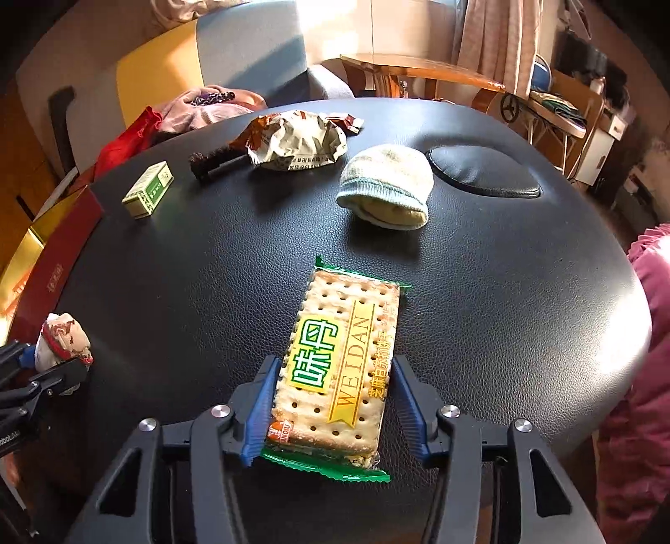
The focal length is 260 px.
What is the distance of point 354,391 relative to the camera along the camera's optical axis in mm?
103

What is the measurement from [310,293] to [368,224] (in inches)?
3.55

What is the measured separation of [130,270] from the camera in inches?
7.18

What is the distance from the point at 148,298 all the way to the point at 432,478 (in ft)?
0.735

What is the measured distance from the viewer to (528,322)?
0.139 meters

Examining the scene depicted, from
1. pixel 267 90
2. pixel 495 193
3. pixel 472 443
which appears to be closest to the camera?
pixel 472 443

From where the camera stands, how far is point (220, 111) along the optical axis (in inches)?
17.37

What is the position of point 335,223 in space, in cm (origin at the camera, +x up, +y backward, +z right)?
(5.3, -19.2, 0.1)

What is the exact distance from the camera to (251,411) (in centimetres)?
7.7

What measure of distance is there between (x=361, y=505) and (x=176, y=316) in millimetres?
162

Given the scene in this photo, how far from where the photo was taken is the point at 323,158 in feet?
0.753

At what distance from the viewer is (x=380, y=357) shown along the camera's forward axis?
4.40 inches

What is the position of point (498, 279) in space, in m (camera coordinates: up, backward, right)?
(0.010, -0.159, 0.118)

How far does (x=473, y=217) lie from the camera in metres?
0.194

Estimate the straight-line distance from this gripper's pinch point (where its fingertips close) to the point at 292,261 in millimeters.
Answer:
79

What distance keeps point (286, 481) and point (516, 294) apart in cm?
18.6

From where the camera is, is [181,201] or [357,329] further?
[181,201]

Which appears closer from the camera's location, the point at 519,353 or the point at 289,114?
the point at 519,353

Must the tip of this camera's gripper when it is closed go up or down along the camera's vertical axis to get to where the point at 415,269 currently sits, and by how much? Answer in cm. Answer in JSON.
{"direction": "up", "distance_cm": 5.3}

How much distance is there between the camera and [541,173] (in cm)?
24.8

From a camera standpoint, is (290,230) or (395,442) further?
(290,230)

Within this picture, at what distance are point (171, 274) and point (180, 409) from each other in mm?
107

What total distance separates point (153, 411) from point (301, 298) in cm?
12.2

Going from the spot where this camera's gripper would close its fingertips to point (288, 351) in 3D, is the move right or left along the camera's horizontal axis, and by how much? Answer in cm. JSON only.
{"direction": "left", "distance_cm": 2.1}

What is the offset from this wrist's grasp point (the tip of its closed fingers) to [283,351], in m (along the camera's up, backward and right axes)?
(0.004, -0.011, -0.030)

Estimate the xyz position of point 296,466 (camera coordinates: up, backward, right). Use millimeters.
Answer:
(-73, -90, -16)

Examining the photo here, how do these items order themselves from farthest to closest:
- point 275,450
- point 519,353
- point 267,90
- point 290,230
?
point 267,90, point 290,230, point 519,353, point 275,450
